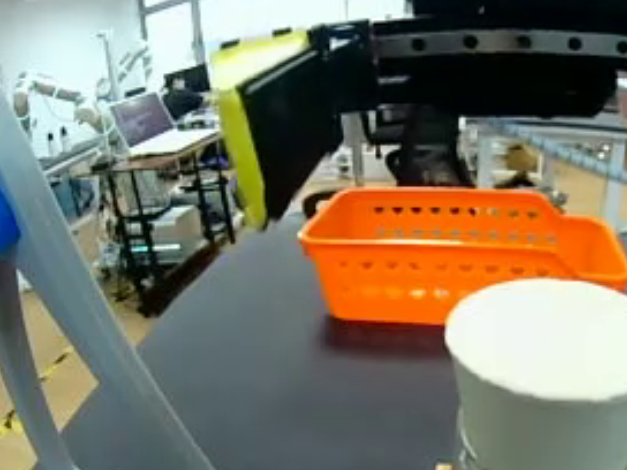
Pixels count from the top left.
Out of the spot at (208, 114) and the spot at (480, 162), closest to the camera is the spot at (480, 162).
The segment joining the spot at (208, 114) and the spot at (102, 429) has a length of 2.1 m.
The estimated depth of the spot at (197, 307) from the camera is 0.5 m.
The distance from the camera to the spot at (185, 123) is 2.3 m.
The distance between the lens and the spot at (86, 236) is 3.7 m.
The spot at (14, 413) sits 1.7 m from the camera.
